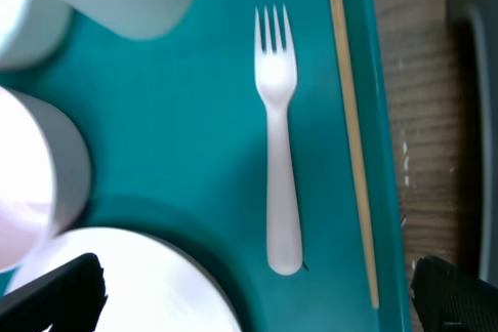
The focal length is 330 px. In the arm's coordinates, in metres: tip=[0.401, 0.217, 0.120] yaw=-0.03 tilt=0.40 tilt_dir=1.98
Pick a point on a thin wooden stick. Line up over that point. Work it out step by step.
Thin wooden stick: at (341, 21)
Where the gripper would land: (291, 194)
Offset right in the picture ~ 0.028 m
Offset up in the picture ~ 0.104 m
Picture right, in the arm's axes = (cos(yaw), sin(yaw)) = (cos(-0.03), sin(-0.03)) = (1.000, -0.030)
Picture up, in the arm's axes = (-sin(yaw), cos(yaw)) = (0.030, 1.000)
Move = offset right * picture right + offset up * picture up = 0.028 * (1.000, -0.030) + 0.104 * (0.030, 1.000) = (0.031, 0.103) m
Goal = tip + move = (0.401, 0.217) + (0.031, 0.103) = (0.432, 0.320) m
Length of the move = sqrt(0.031**2 + 0.103**2) = 0.108 m
Lined up already (within 0.02 m)? 0.108 >= 0.02, so no
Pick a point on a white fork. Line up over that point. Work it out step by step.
White fork: at (276, 69)
Where the gripper would land: (291, 194)
Offset right in the picture ~ -0.010 m
Offset up in the picture ~ 0.077 m
Picture right, in the arm's axes = (cos(yaw), sin(yaw)) = (cos(-0.03), sin(-0.03)) = (1.000, -0.030)
Picture up, in the arm's axes = (-sin(yaw), cos(yaw)) = (0.030, 1.000)
Move = offset right * picture right + offset up * picture up = -0.010 * (1.000, -0.030) + 0.077 * (0.030, 1.000) = (-0.008, 0.077) m
Goal = tip + move = (0.401, 0.217) + (-0.008, 0.077) = (0.393, 0.294) m
Length of the move = sqrt((-0.008)**2 + 0.077**2) = 0.077 m
Lined up already (within 0.02 m)? 0.077 >= 0.02, so no
